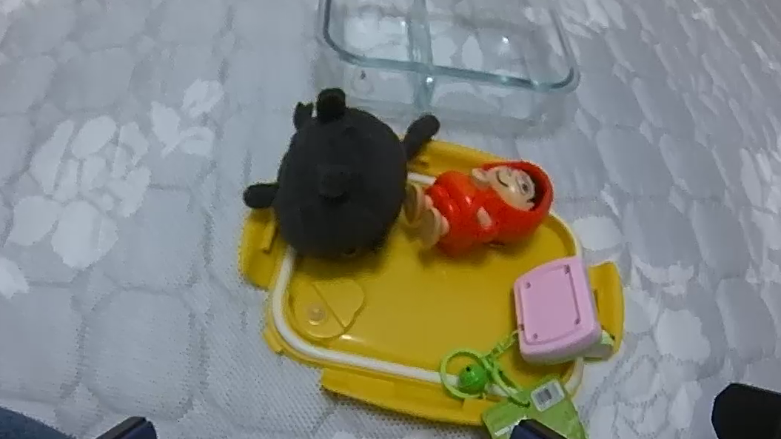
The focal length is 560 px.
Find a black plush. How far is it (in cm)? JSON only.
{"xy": [336, 195], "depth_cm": 27.1}
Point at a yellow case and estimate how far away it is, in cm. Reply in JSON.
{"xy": [377, 319], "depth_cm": 31.1}
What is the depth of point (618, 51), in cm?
45.7
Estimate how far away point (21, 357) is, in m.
0.28
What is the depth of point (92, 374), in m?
0.28
